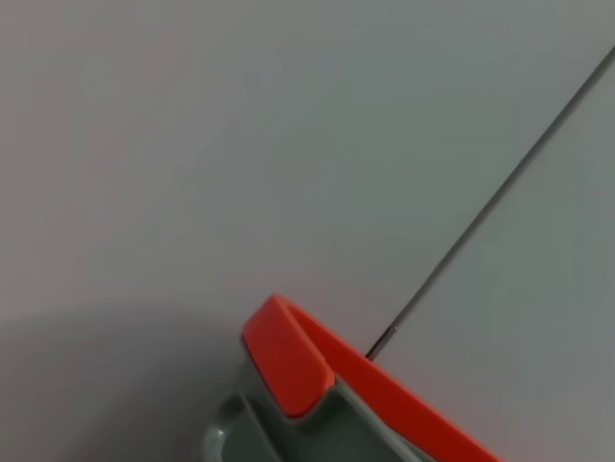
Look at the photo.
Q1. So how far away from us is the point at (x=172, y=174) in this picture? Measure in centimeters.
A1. 42.6 centimeters

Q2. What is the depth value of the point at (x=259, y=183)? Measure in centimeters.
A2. 44.3 centimeters

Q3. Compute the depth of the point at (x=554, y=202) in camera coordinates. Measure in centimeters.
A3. 51.0 centimeters

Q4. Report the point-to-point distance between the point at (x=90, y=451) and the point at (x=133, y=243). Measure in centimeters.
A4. 11.5 centimeters

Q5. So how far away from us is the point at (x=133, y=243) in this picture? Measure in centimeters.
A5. 42.8 centimeters

